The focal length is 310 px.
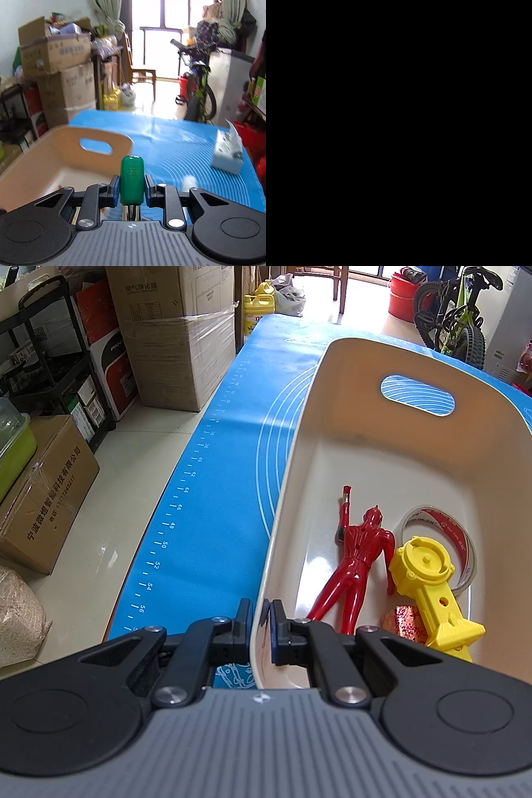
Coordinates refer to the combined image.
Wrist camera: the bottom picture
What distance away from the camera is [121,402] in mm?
977

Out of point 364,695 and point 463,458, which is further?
point 463,458

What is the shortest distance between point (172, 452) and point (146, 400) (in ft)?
1.017

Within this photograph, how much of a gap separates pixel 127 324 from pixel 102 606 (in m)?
0.849

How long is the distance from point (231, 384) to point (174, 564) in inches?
10.28

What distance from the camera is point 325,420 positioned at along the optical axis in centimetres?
30.3

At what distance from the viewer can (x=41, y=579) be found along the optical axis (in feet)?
2.313

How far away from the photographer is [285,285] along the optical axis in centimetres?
134.1

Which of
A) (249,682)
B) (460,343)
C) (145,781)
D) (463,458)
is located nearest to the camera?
(145,781)

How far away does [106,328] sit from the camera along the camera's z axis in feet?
2.371

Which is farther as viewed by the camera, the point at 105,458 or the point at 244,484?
the point at 105,458

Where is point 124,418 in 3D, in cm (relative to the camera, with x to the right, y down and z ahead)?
(-53.7, -43.7, 102.1)

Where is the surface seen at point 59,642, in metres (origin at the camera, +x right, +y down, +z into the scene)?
(-0.540, 0.290, 0.629)

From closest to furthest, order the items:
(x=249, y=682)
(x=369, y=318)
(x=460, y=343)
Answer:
1. (x=249, y=682)
2. (x=460, y=343)
3. (x=369, y=318)

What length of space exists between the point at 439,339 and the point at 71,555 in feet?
4.708

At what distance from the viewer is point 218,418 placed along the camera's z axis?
1.126ft

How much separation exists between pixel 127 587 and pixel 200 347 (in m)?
0.899

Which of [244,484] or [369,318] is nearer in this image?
[244,484]

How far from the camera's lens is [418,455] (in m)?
0.312

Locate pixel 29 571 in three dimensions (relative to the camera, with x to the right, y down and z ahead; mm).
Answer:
(-712, 117, 713)

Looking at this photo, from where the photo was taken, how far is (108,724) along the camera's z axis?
4.4cm

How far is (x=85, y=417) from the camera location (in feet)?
2.759

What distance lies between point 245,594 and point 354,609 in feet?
0.287
